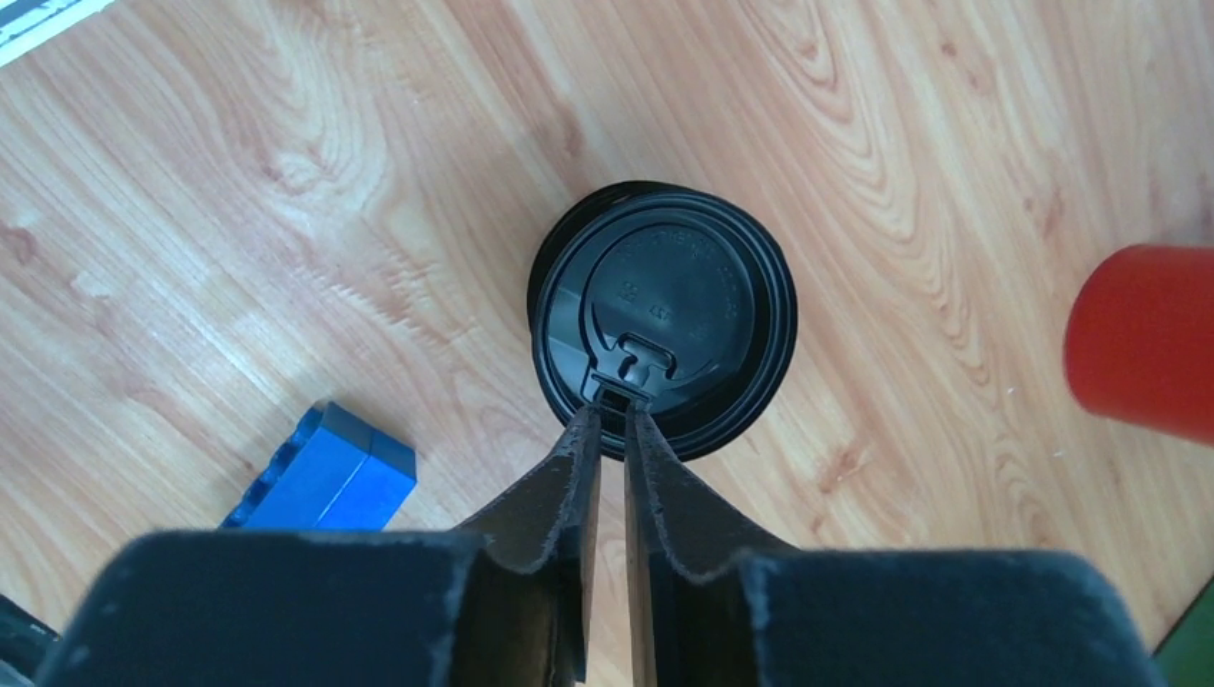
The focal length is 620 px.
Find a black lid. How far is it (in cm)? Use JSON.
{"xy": [659, 289], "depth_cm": 20.7}
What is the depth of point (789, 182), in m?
0.28
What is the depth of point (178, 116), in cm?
20.1
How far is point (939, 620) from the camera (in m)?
0.03
